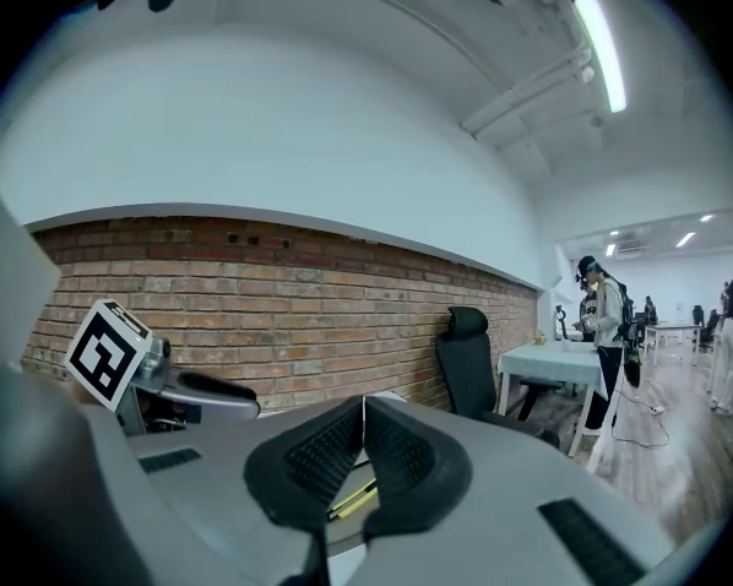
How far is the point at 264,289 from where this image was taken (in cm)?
59.3

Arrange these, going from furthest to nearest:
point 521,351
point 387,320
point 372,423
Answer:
point 521,351 > point 387,320 > point 372,423

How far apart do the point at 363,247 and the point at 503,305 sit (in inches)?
53.41

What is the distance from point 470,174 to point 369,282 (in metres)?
1.123

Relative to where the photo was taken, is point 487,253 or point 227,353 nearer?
point 227,353

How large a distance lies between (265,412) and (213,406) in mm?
557

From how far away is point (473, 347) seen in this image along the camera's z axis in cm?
91.2

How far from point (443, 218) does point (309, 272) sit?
2.293 feet

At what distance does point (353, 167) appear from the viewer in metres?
0.655

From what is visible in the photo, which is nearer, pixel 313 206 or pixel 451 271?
pixel 313 206

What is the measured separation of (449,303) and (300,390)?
882 mm

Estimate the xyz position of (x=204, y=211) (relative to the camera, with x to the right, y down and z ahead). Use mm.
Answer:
(-504, -259, 446)

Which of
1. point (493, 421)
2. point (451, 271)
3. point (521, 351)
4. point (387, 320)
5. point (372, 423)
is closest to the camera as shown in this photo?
point (372, 423)

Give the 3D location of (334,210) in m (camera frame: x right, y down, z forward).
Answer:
(-0.110, -0.282, 0.600)

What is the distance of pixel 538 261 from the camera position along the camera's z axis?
174.4 centimetres

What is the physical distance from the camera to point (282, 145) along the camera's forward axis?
0.531 m

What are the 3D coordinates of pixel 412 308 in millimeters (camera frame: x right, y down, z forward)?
(224, 74, 886)

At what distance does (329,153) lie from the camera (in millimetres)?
612

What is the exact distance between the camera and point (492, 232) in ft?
3.719

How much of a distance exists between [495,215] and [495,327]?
88.4cm

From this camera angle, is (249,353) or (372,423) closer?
(372,423)

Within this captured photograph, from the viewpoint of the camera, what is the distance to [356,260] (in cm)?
76.8

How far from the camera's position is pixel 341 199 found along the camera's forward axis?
0.617 meters
